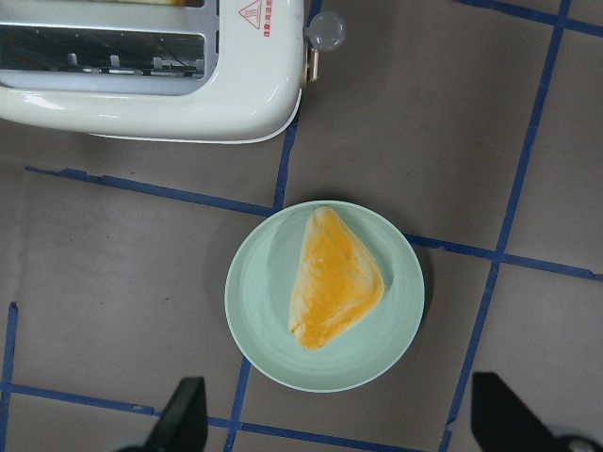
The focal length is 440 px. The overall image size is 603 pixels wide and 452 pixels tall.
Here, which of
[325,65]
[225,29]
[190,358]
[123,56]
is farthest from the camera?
[190,358]

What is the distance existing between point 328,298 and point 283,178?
0.127 m

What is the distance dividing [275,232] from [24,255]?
0.255 meters

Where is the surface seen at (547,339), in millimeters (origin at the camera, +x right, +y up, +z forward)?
(263, -127, 475)

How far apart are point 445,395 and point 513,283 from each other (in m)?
0.144

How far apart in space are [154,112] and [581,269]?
17.70 inches

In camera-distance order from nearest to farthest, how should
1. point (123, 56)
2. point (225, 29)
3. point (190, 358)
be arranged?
point (225, 29) → point (123, 56) → point (190, 358)

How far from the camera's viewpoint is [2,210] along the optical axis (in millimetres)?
429

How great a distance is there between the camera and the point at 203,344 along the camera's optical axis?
46.0cm

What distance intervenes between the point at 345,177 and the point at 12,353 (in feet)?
1.287

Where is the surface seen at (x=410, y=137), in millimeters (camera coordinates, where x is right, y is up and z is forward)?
(103, 86, 434)

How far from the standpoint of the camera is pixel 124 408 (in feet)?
1.536

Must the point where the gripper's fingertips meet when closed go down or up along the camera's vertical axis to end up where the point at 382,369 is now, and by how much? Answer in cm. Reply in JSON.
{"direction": "down", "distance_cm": 9.2}

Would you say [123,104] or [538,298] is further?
[538,298]

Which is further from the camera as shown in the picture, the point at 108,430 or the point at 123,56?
the point at 108,430

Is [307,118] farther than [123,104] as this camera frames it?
Yes

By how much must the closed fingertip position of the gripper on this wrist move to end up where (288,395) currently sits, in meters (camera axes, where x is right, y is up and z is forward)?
(-0.031, -0.127, 0.313)

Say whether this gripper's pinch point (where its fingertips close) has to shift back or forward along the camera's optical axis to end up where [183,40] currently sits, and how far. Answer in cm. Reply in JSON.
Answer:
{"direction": "forward", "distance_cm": 11.4}

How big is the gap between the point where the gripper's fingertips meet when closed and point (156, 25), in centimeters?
23.1

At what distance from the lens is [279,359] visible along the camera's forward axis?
45.4 centimetres

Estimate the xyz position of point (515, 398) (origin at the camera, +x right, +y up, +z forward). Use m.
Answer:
(0.060, -0.051, 0.125)

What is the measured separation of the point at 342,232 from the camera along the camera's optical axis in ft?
1.351

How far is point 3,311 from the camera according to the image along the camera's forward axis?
446 mm

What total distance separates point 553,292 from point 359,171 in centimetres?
24.8

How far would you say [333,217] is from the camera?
41.4cm

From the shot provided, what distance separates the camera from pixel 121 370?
1.512ft

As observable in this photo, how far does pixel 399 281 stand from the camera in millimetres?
449
